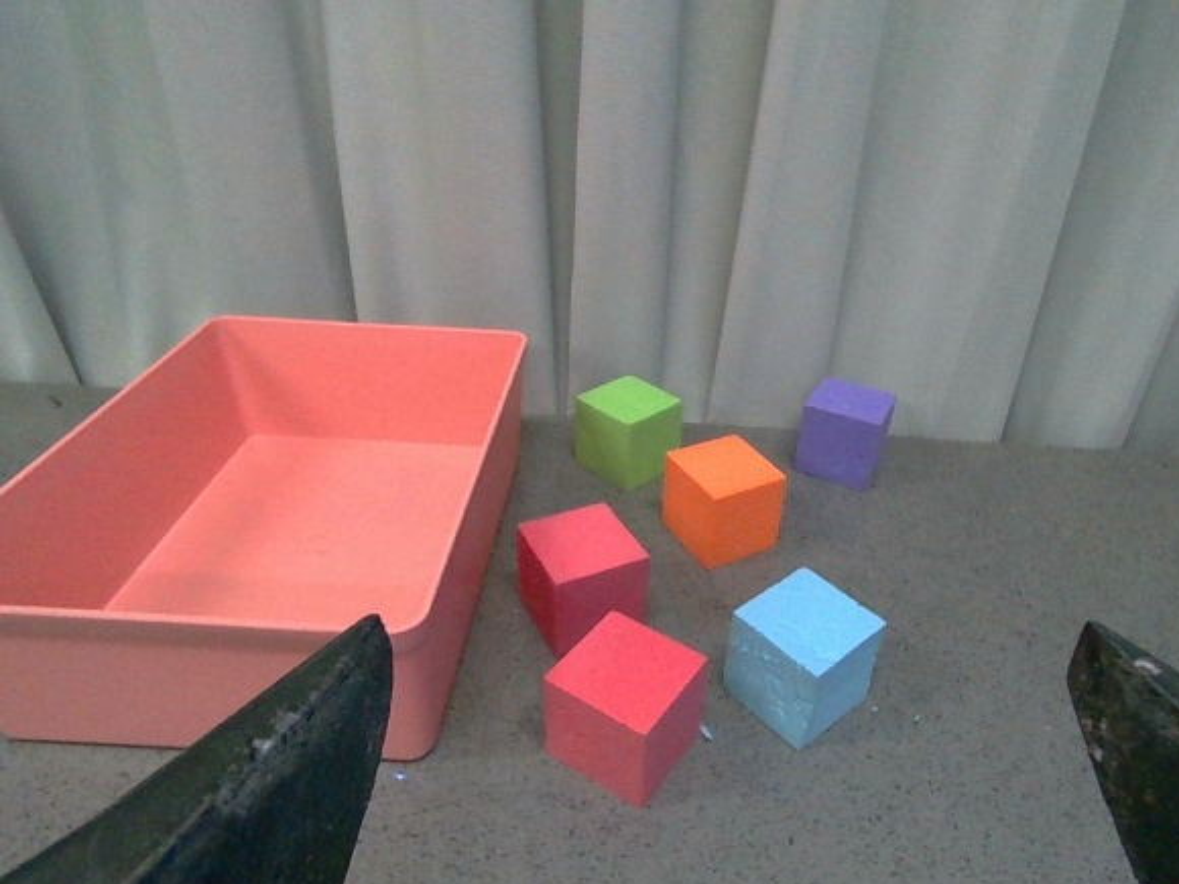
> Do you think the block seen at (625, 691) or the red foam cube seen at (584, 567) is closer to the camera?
I'd say the block.
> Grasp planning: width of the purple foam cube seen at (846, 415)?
The purple foam cube seen at (846, 415): about 66 mm.
